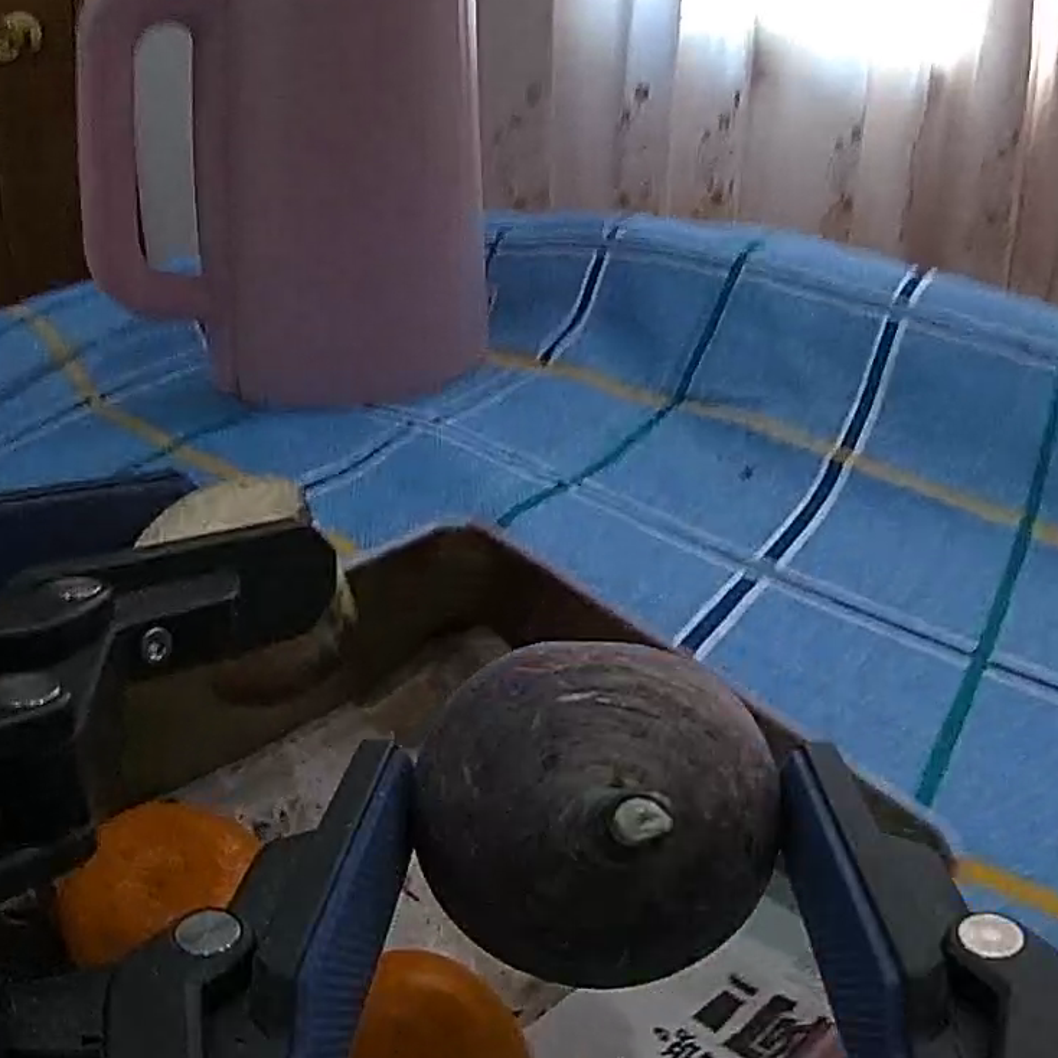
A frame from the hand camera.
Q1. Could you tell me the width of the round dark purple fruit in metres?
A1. 0.046 m.

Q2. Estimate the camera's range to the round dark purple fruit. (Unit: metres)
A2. 0.097 m.

